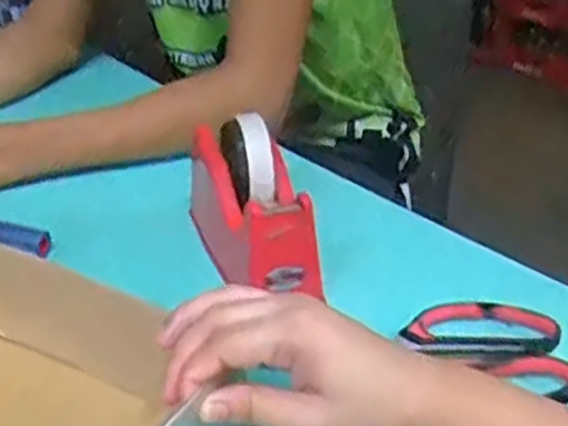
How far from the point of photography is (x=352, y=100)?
0.927 meters

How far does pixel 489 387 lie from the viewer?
37.9cm

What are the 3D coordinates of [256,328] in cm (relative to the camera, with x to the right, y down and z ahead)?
(-1.4, 5.6, 37.3)

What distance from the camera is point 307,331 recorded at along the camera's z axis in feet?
1.209

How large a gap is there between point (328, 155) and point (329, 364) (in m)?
0.611

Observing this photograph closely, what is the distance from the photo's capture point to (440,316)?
1.706 feet

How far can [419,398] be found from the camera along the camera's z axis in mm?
366

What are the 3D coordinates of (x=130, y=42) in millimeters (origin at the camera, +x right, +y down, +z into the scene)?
(-193, -213, 957)

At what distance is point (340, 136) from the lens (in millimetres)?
951

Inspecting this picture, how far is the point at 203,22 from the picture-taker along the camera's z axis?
2.841 ft

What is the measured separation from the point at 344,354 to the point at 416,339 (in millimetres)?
134

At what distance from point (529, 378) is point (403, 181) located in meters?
0.596

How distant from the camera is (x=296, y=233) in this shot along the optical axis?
51.8 centimetres

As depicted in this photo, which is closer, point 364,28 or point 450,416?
point 450,416

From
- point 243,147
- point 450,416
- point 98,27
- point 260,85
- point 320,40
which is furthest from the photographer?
point 98,27

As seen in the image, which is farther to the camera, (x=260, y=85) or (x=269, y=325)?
(x=260, y=85)

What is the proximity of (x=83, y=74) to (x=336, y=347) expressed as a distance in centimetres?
73.3

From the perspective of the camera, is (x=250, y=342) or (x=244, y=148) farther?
(x=244, y=148)

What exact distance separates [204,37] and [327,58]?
0.143 meters

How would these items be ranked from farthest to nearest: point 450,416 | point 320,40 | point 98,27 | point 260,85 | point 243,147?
1. point 98,27
2. point 320,40
3. point 260,85
4. point 243,147
5. point 450,416

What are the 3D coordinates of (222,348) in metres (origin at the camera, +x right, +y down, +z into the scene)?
(-0.030, 0.066, 0.375)

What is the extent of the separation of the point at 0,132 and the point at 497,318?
19.27 inches

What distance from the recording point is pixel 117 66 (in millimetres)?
969
